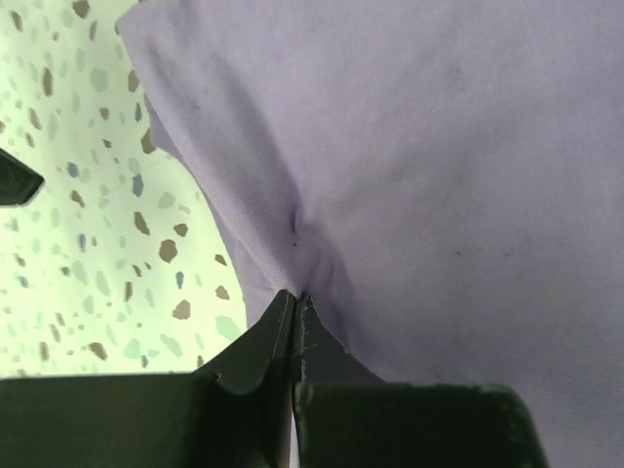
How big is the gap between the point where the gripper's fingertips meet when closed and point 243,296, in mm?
79

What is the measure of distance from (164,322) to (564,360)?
23.3cm

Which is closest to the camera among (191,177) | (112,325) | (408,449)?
(408,449)

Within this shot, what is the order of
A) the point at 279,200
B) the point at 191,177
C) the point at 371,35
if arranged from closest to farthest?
the point at 371,35 → the point at 279,200 → the point at 191,177

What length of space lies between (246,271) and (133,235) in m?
0.108

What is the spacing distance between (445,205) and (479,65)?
4.9cm

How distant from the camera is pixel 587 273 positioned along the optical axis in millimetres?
122

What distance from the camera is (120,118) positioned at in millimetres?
252

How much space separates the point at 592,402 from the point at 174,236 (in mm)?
225

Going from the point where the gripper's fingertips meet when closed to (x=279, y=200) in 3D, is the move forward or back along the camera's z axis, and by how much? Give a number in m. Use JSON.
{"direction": "forward", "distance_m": 0.024}

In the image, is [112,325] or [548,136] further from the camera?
[112,325]

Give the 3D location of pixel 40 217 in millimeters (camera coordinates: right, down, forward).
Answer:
(-245, -17, 331)

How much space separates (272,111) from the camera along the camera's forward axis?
17.1 centimetres

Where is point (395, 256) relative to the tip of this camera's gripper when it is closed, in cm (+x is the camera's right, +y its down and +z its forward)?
(3.9, -1.6, 0.6)

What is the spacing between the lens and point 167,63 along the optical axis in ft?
0.602

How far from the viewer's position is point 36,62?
0.973 ft

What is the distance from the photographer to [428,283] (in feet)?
0.491

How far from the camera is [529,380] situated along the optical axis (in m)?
0.139

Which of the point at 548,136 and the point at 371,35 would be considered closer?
the point at 548,136

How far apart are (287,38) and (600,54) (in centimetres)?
11.3

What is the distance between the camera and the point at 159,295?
0.851ft

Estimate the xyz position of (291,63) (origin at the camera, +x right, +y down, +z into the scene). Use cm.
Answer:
(-1.2, -7.5, 16.3)

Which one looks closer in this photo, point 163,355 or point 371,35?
point 371,35

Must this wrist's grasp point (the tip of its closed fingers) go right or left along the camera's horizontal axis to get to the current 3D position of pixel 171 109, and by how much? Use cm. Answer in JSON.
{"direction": "left", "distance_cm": 6.3}

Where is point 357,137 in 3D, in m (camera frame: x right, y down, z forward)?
(0.016, -0.040, 0.154)

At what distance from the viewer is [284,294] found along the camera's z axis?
0.135m

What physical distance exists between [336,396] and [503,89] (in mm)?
128
